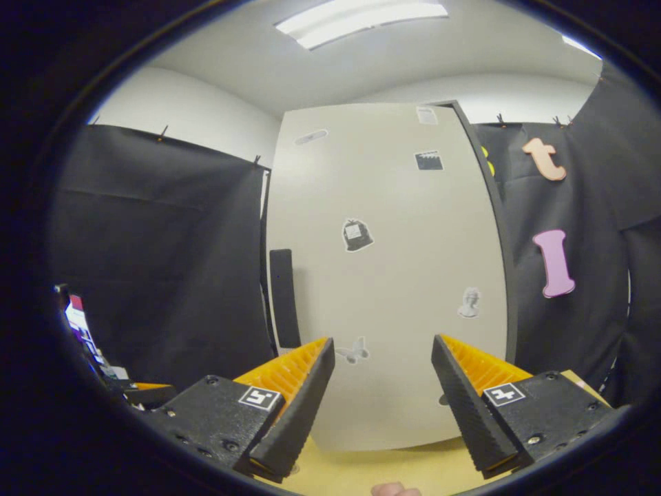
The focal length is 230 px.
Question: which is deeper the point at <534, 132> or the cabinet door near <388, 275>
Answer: point at <534, 132>

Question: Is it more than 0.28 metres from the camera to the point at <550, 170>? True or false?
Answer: true

